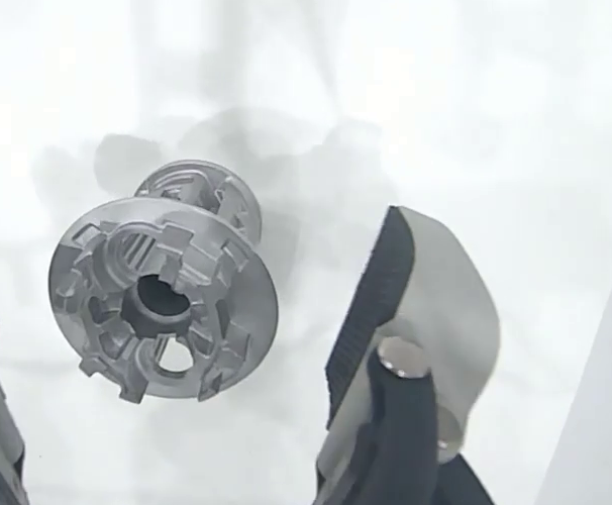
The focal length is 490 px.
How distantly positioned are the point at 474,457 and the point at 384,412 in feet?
0.50

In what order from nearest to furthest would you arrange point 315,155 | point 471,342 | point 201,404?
1. point 471,342
2. point 315,155
3. point 201,404

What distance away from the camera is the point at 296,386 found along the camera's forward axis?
0.20 m

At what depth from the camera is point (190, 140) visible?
150mm

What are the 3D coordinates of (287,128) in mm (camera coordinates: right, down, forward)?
(-6, -36, 149)

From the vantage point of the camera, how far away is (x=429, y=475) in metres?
0.08

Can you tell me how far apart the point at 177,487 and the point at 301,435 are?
71 millimetres

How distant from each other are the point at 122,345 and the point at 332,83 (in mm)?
93

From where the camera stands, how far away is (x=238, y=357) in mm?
116

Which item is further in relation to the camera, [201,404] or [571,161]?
[201,404]

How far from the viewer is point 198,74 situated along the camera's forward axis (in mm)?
140

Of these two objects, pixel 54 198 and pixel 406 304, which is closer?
pixel 406 304

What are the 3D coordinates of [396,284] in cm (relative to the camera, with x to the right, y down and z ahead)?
(1.6, 0.7, 9.9)

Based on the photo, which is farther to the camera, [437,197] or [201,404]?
[201,404]

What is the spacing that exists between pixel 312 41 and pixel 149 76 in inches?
1.95

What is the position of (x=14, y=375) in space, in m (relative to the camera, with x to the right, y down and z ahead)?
(-0.130, 0.059, 0.201)

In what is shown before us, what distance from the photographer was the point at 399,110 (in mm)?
147

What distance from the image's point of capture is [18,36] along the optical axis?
0.430 feet

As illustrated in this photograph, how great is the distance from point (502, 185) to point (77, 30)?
0.14 meters

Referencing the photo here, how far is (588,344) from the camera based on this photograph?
7.36 inches

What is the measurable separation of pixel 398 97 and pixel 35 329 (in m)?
0.17

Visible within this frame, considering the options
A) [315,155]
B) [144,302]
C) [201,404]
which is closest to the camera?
[144,302]

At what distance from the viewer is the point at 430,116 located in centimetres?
14.8
